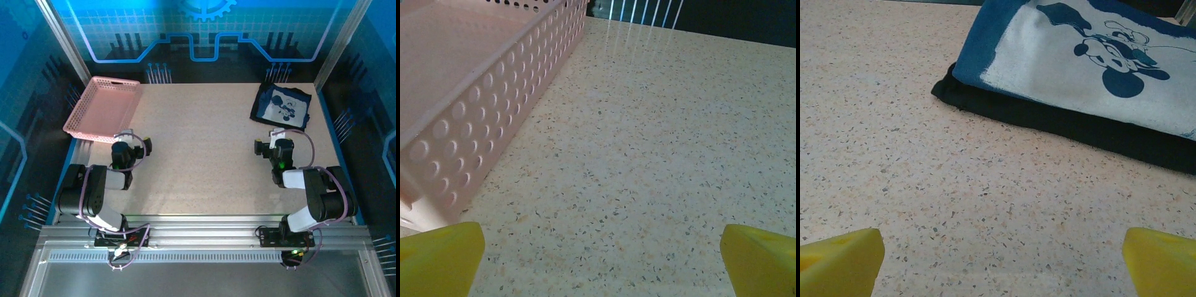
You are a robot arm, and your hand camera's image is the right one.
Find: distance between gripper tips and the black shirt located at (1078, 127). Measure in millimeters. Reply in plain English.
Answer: approx 142 mm
